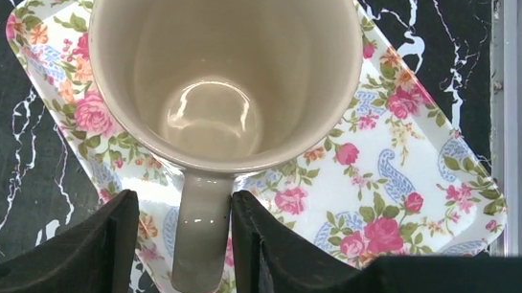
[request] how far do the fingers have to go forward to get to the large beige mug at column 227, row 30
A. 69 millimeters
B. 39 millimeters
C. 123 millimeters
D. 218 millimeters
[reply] A.
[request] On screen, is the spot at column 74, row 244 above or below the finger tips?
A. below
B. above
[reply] A.
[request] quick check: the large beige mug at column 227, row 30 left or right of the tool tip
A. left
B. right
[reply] B.
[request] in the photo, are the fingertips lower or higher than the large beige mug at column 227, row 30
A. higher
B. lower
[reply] B.
